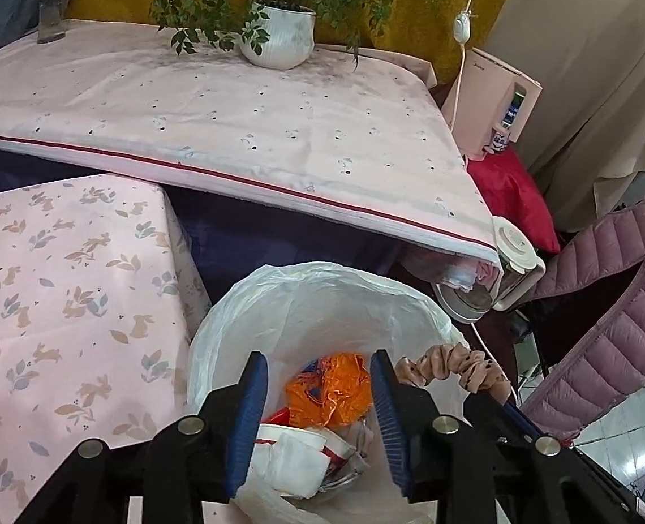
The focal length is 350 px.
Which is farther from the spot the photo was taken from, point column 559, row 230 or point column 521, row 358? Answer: Point column 521, row 358.
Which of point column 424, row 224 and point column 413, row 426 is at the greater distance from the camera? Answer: Point column 424, row 224.
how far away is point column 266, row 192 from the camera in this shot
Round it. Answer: About 38 centimetres.
